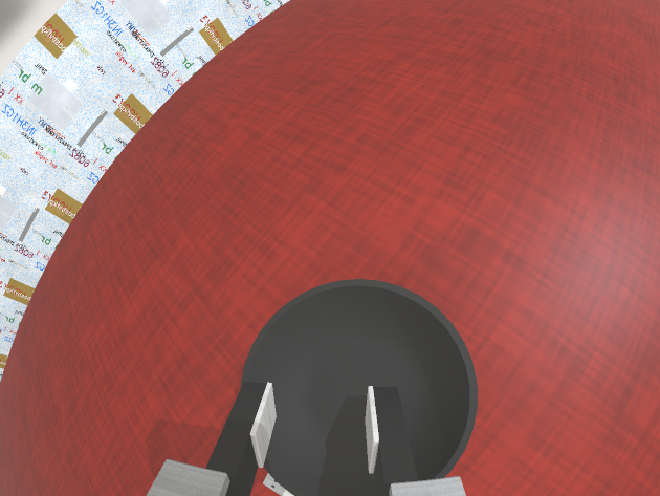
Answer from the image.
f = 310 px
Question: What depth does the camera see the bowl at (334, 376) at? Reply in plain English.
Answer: The image puts the bowl at (334, 376) at a depth of 13.7 centimeters.

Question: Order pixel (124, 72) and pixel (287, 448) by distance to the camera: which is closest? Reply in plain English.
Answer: From the camera's viewpoint, the closer of pixel (124, 72) and pixel (287, 448) is pixel (287, 448).

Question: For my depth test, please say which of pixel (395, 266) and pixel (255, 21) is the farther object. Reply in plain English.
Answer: Between pixel (395, 266) and pixel (255, 21), the more distant from the lens is pixel (255, 21).

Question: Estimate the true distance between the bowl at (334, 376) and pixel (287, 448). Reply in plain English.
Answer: From the bowl at (334, 376) to pixel (287, 448) it is 4.1 centimeters.

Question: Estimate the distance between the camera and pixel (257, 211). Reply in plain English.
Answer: The distance from the camera to pixel (257, 211) is 19.9 centimeters.

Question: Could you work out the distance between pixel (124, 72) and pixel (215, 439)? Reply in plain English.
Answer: The actual distance between pixel (124, 72) and pixel (215, 439) is close to 49.6 centimeters.

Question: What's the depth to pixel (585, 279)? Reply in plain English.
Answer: The z-distance from the camera to pixel (585, 279) is 11.6 centimeters.

